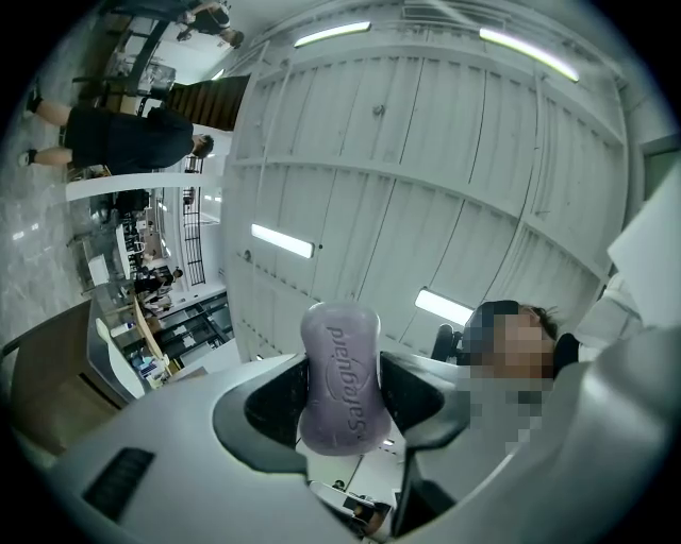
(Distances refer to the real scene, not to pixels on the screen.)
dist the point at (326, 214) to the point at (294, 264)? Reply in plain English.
Measured point to point, the point at (326, 214) and the point at (294, 264) are 0.9 m apart.
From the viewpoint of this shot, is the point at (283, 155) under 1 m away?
no
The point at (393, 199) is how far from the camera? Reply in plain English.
The point at (393, 199) is at a depth of 1.6 m.
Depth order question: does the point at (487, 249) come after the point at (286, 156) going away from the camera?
no
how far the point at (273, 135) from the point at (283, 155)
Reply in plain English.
As the crow flies, the point at (273, 135) to the point at (283, 155) is 0.7 m.
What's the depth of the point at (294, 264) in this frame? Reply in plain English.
The point at (294, 264) is at a depth of 2.4 m.
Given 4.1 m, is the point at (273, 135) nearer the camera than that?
yes
